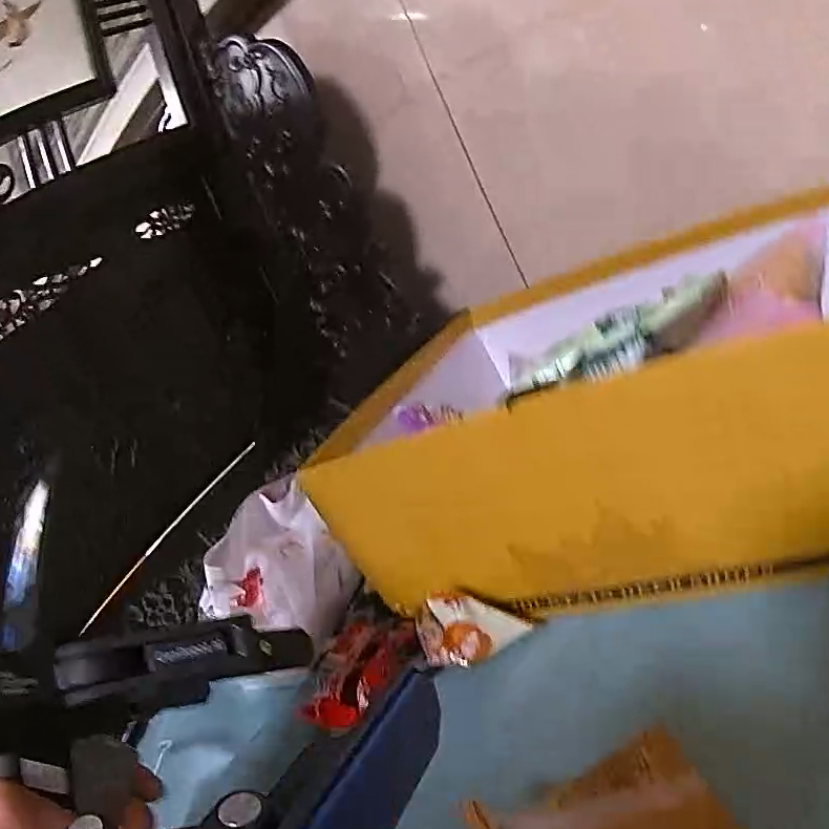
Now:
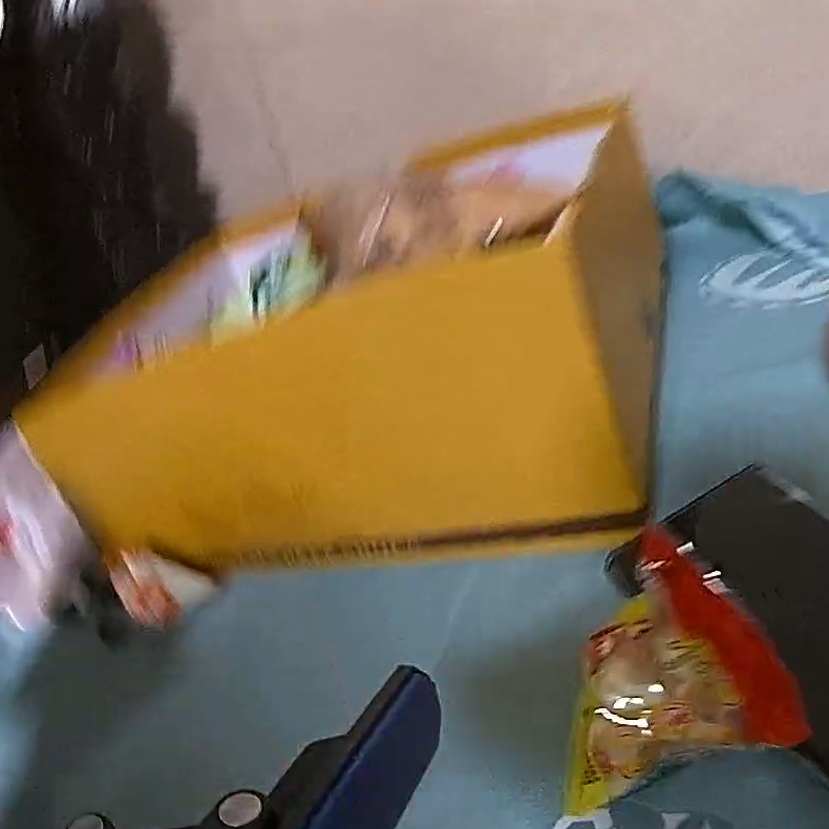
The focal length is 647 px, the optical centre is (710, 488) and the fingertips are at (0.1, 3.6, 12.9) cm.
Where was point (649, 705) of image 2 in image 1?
out of view
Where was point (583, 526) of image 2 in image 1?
out of view
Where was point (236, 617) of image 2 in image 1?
[570, 647]
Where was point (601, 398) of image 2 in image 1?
out of view
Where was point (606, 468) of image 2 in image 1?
out of view
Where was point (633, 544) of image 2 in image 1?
out of view
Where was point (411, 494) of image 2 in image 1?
[761, 527]
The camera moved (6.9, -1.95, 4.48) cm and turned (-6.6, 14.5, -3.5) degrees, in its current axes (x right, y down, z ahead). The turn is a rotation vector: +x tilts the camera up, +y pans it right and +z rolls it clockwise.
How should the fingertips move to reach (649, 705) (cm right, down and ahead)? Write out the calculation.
Same point in image 1: out of view, so can't triangulate
Estimated depth: about 16.0 cm
Right of the camera: about -1.6 cm
Down from the camera: about 5.6 cm
From the fingertips = (right, down, depth) - fingertips = (-1.6, 5.6, 16.0) - (0.1, 3.6, 12.9) = (-1.7, 2.0, 3.1) cm
Would the fingertips close on that exact spot? no
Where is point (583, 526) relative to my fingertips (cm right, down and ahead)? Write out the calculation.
Same point in image 1: out of view, so can't triangulate
Estimated depth: about 23.1 cm
Right of the camera = (x - centre x) * depth / focal length = (583 - 710) * 23.1 / 647 = -4.5 cm
Down from the camera = (y - centre y) * depth / focal length = (526 - 488) * 23.1 / 647 = 1.4 cm
From the fingertips = (right, down, depth) - fingertips = (-4.5, 1.4, 23.1) - (0.1, 3.6, 12.9) = (-4.6, -2.2, 10.2) cm
Would the fingertips close on that exact spot? no
